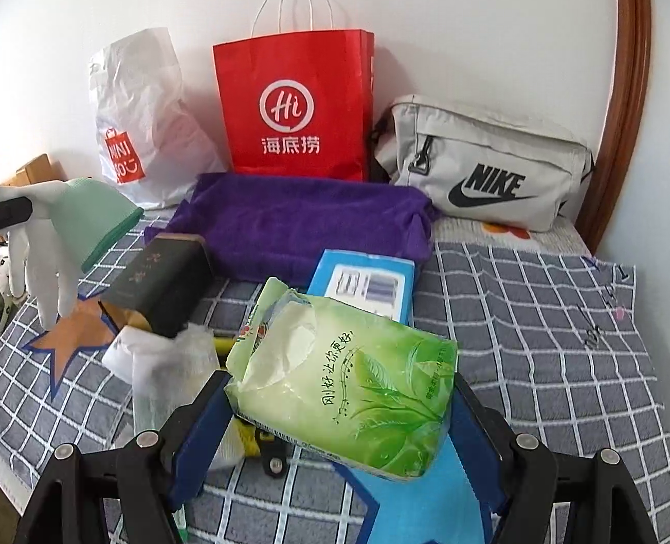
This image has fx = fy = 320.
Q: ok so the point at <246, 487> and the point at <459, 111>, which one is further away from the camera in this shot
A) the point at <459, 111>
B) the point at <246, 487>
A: A) the point at <459, 111>
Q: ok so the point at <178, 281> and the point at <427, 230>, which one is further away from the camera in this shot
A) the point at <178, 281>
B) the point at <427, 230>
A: B) the point at <427, 230>
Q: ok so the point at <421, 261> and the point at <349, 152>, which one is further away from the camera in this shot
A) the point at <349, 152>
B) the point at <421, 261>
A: A) the point at <349, 152>
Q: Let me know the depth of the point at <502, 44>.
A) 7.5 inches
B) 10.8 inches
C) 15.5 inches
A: C) 15.5 inches
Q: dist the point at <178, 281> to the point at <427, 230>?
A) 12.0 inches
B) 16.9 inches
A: A) 12.0 inches
